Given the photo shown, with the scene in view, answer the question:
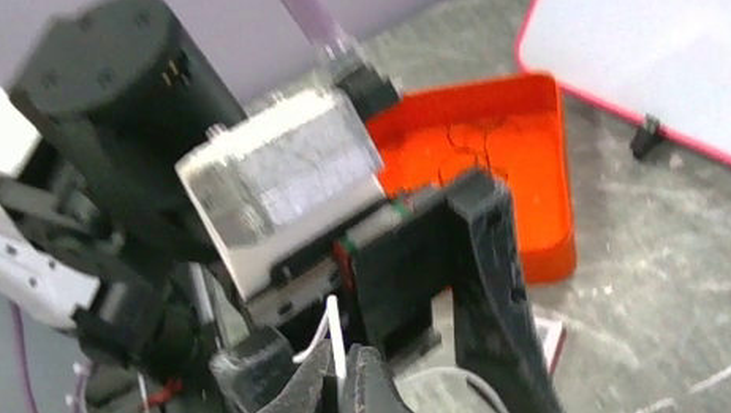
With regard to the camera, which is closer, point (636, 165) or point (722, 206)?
point (722, 206)

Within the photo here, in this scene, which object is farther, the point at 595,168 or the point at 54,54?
the point at 595,168

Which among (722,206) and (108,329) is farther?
(722,206)

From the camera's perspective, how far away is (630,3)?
0.607 m

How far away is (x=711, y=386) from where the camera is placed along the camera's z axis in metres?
0.486

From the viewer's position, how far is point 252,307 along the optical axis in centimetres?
21.3

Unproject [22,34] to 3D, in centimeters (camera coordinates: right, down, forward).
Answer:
(-32.8, -16.3, 67.7)

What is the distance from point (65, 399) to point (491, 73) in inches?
21.15

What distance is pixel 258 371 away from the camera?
7.66 inches

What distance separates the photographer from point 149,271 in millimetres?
318

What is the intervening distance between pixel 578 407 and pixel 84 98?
421 millimetres

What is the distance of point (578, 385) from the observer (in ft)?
1.695

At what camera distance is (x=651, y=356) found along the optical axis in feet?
1.677

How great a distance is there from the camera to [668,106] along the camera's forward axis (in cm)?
58.2

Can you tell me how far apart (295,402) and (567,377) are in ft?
1.518

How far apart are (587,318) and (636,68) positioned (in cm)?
22.4

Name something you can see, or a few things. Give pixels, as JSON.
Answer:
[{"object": "orange tray", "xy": [541, 236]}]

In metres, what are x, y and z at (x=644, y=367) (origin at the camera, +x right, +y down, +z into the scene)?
(0.212, 0.123, 0.508)
